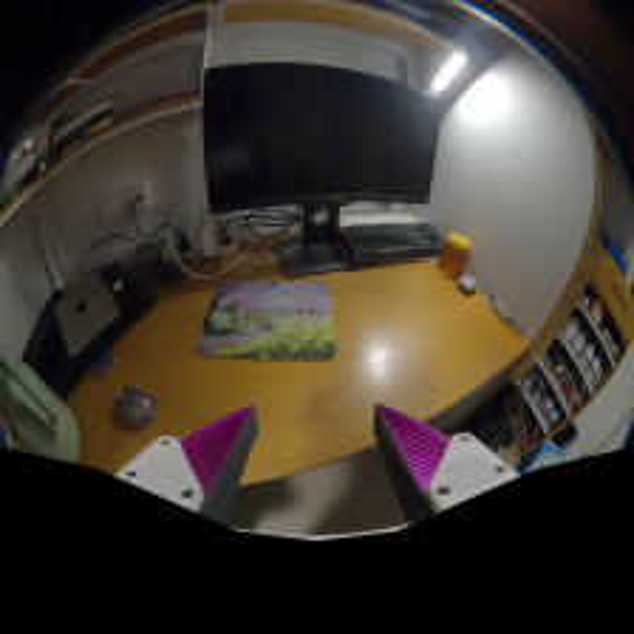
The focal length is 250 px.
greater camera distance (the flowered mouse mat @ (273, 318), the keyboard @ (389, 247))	keyboard
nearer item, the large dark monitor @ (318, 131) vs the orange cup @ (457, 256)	large dark monitor
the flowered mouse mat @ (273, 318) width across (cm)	26.3
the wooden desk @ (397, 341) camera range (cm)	47.7
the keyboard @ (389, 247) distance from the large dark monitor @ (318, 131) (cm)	36.3
